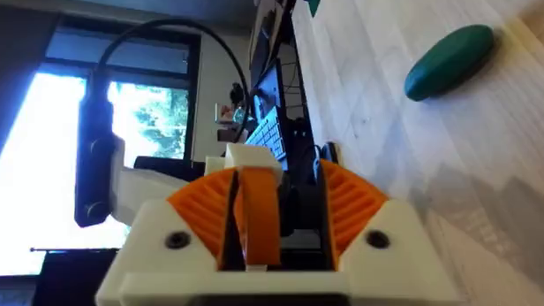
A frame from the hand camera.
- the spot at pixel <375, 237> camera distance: 11.7 centimetres
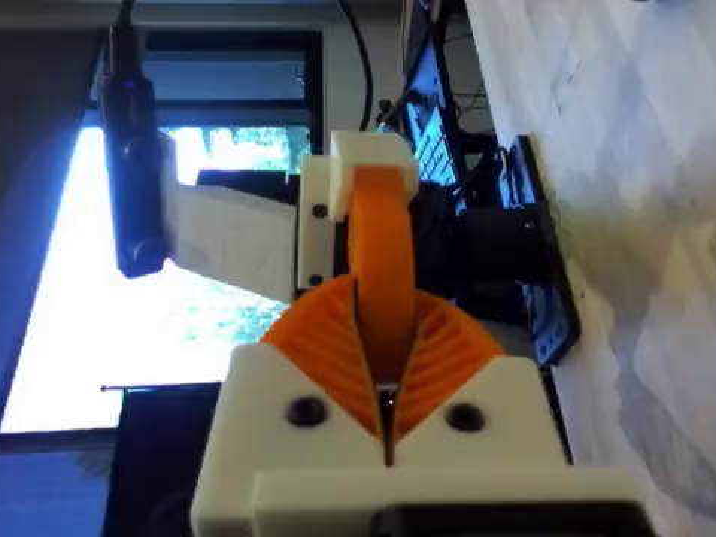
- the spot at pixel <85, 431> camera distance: 201.5 centimetres
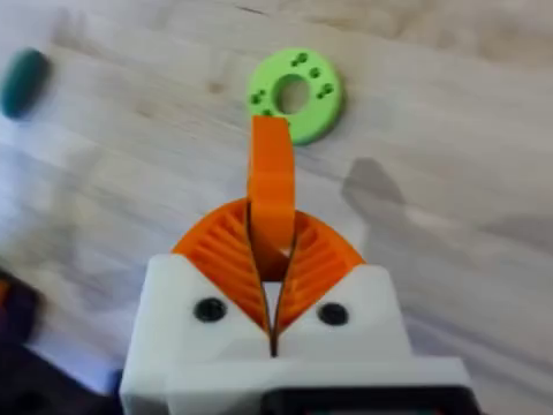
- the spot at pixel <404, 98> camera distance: 38.5 centimetres
